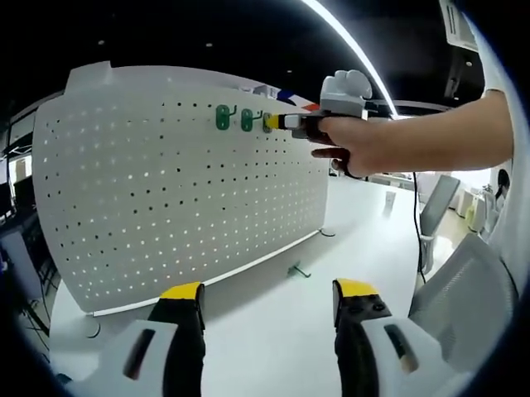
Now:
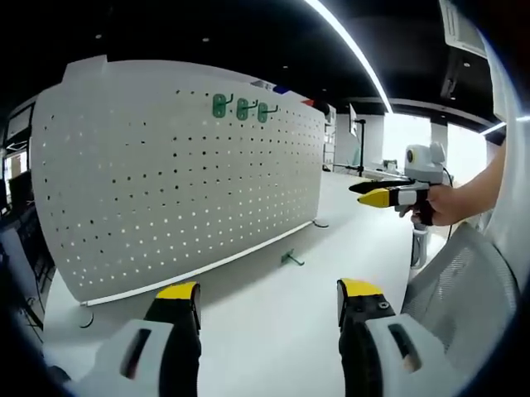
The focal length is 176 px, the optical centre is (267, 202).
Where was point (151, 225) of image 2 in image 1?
[156, 240]
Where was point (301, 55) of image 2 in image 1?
[305, 59]
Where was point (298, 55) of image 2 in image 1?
[301, 59]
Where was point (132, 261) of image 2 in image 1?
[138, 275]
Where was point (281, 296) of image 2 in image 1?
[287, 309]
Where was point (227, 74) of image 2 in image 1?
[231, 80]
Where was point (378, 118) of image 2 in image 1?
[383, 121]
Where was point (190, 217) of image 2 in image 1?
[196, 232]
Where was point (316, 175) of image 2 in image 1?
[322, 184]
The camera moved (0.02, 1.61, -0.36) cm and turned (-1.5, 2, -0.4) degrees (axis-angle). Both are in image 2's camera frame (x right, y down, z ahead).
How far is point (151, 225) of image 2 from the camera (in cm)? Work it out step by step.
Same point in image 1: (156, 240)
Lens distortion: too large to triangulate
Estimated depth ≈ 23.6 cm
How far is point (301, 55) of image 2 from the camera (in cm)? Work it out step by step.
Same point in image 1: (305, 59)
Lens distortion: too large to triangulate
Estimated depth ≈ 229.2 cm
